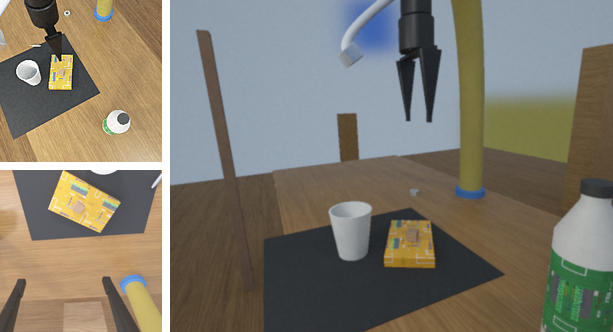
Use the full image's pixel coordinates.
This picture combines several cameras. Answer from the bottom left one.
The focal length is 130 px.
The lateral offset of the block at (78, 206) from the gripper fingertips is 0.035m to the right.
Counting only the direction the gripper points, the block at (78, 206) is ahead of the jaw tips by 0.214m.
The off-center distance of the plug at (158, 179) from the gripper centerline is 0.216m to the right.
Along the gripper's pointing direction, the plug at (158, 179) lies ahead of the fingertips by 0.240m.
